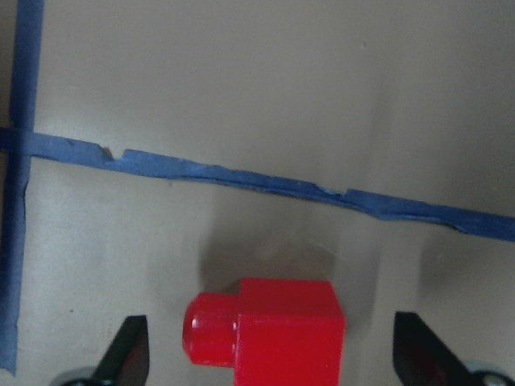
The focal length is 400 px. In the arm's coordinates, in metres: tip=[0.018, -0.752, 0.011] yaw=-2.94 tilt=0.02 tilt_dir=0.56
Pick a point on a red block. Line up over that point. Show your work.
Red block: at (278, 331)
Where the gripper would land: (268, 323)
Error right in the image: about 0.003 m
Error up in the image: about 0.008 m
Image right, in the arm's axes = (cos(yaw), sin(yaw)) = (cos(-2.94), sin(-2.94)) = (-0.980, -0.200)
Image up, in the arm's axes = (-sin(yaw), cos(yaw)) = (0.200, -0.980)
Move = error right * image right + error up * image up = 0.003 * (-0.980, -0.200) + 0.008 * (0.200, -0.980) = (-0.001, -0.008) m
Target = tip + move = (0.018, -0.752) + (-0.001, -0.008) = (0.017, -0.760) m
Length of the move = sqrt((-0.001)^2 + (-0.008)^2) = 0.008 m
Already lined up (within 0.02 m)? 0.008 < 0.02, so yes
